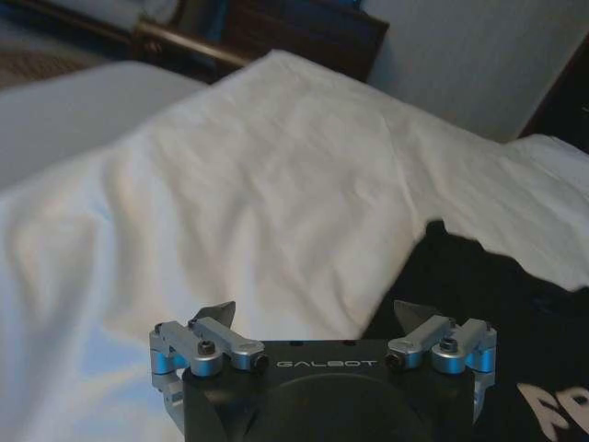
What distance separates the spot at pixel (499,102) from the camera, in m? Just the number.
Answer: 3.120
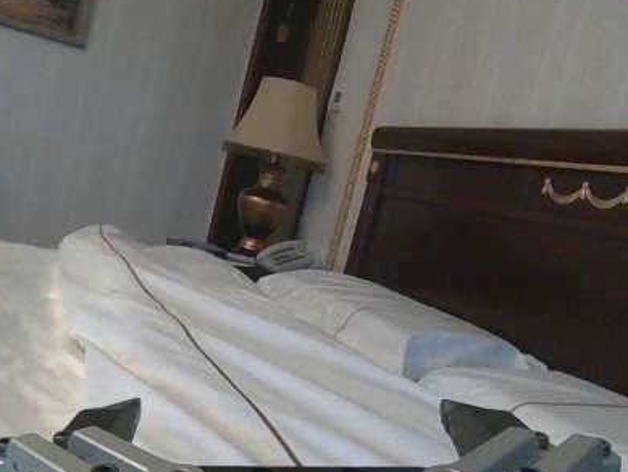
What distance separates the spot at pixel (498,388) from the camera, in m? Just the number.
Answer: 0.987
